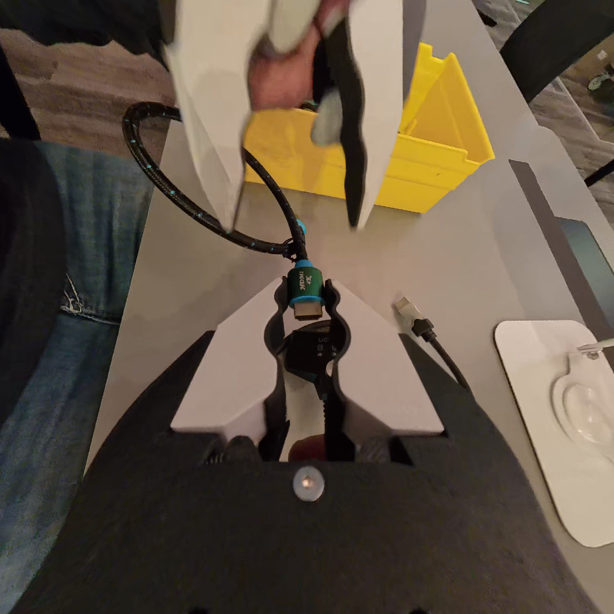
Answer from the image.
The surface at (38, 310) is how far from the camera?
=> 0.213 m
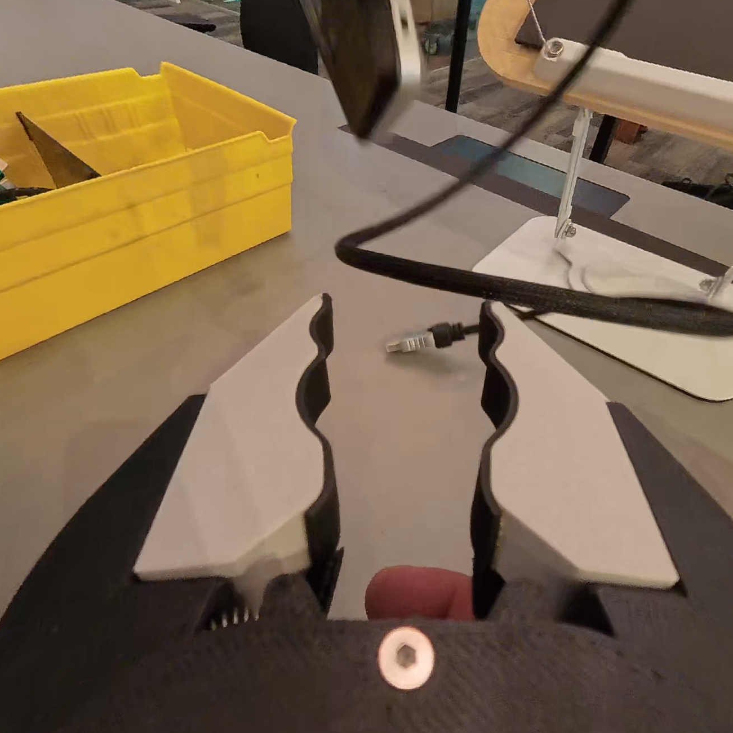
The surface at (660, 245) is how far from the camera?
=> 0.443 m
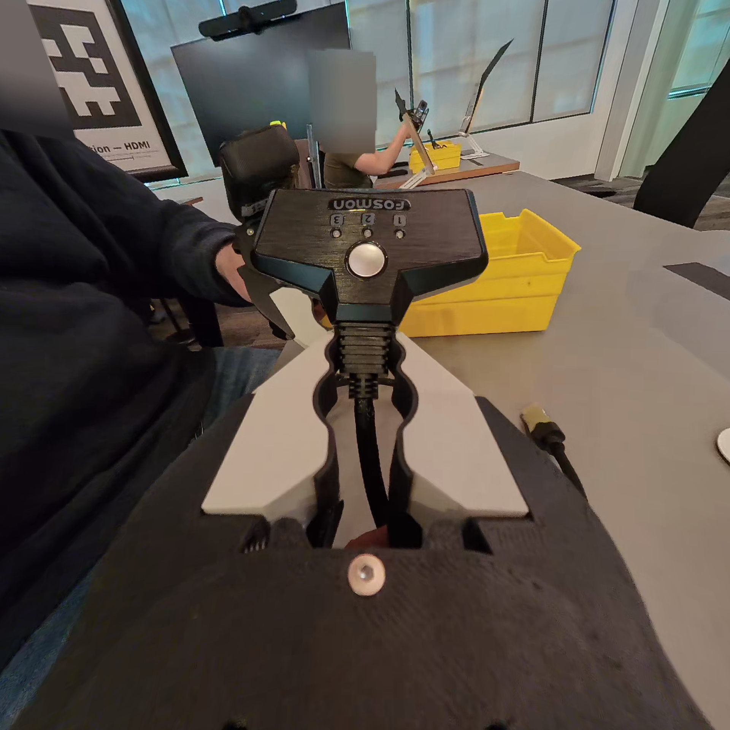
The surface at (60, 457) is how far from the camera?
=> 0.246 m
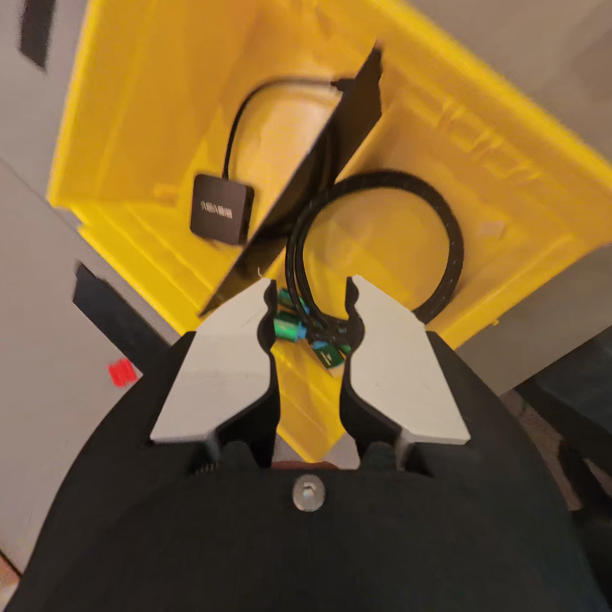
The surface at (206, 72) is how far from the camera?
=> 0.219 m
